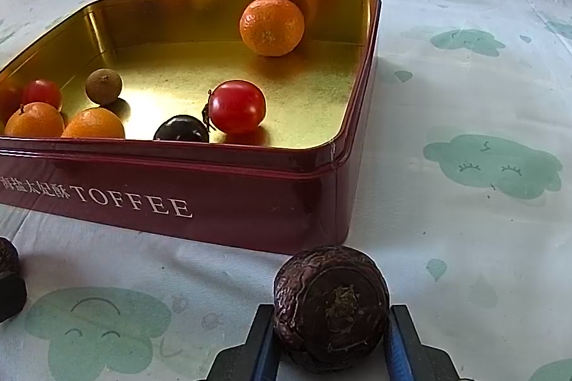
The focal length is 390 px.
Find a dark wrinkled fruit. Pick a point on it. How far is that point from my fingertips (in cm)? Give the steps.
Where the fingertips would meet: at (335, 324), depth: about 12.9 cm
Dark wrinkled fruit: at (331, 297), depth: about 10.7 cm
Forward = object depth - fingertip depth = 10.7 - 12.9 = -2.2 cm
Right of the fingertips: about -0.1 cm
Down from the fingertips: about -1.4 cm
Total distance = sqrt(forward^2 + right^2 + down^2) = sqrt((-2.2)^2 + (-0.1)^2 + (-1.4)^2) = 2.6 cm
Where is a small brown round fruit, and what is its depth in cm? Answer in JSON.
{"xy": [103, 85], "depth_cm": 20.4}
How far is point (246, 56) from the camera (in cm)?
24.9
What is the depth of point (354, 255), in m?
0.11
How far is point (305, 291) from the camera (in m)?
0.11
